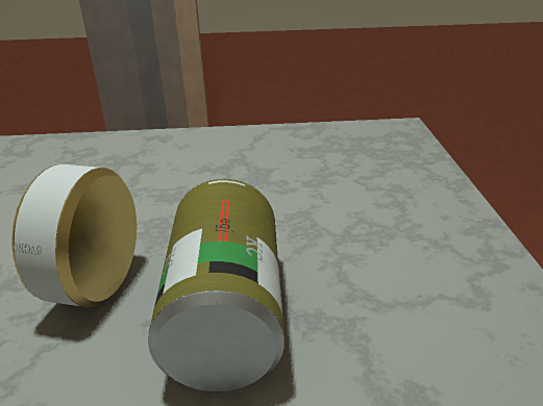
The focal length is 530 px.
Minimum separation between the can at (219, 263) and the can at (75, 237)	2.8 cm
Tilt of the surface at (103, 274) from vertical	0 degrees
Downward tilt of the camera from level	29 degrees
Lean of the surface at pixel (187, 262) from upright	65 degrees
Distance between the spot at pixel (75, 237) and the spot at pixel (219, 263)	9.0 cm
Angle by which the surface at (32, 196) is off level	28 degrees
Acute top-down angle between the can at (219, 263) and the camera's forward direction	1 degree
